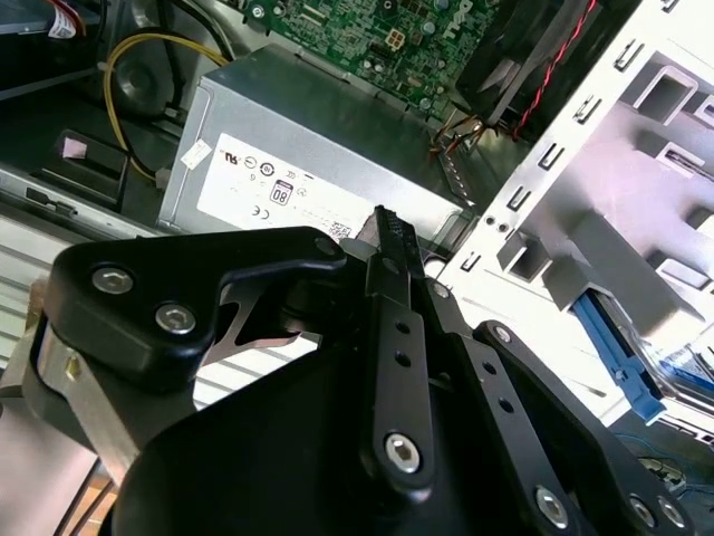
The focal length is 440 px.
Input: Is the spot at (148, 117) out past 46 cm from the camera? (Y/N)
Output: N
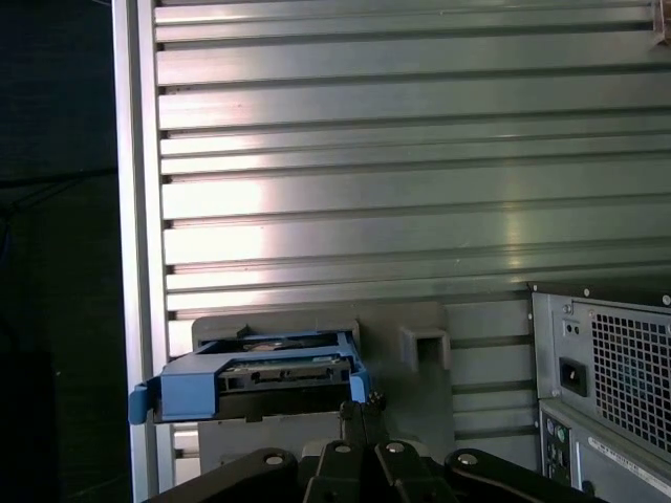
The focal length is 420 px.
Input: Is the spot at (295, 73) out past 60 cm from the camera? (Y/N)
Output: N
